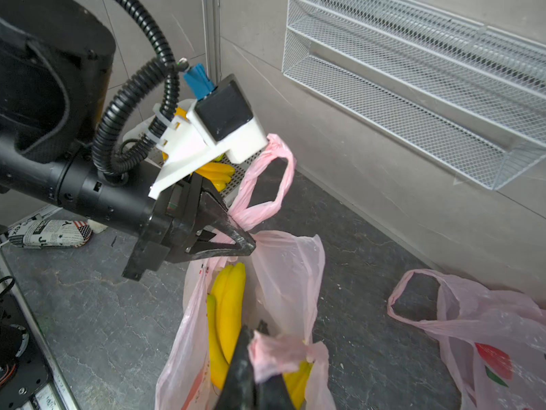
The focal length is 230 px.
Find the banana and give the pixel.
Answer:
(231, 305)

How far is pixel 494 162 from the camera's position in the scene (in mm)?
409

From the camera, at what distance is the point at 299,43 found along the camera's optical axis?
0.495 metres

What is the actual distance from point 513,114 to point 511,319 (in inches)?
14.45

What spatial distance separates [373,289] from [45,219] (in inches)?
32.03

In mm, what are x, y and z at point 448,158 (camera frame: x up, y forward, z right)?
(73, 404, 292)

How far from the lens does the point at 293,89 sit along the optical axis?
2.100 ft

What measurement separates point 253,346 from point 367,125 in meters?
0.590

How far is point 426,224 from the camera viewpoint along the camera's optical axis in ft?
1.984

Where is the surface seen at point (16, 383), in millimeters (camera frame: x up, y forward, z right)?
(-284, 359, -435)

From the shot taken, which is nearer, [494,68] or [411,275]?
[494,68]

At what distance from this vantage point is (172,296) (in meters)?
0.482

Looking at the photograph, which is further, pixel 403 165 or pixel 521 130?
pixel 403 165

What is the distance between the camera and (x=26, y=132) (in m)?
0.114

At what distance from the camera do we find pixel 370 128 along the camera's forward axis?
56.8 cm

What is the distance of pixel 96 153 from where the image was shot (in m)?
0.120

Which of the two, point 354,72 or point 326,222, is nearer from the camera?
point 354,72

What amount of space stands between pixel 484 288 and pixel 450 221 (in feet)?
0.481
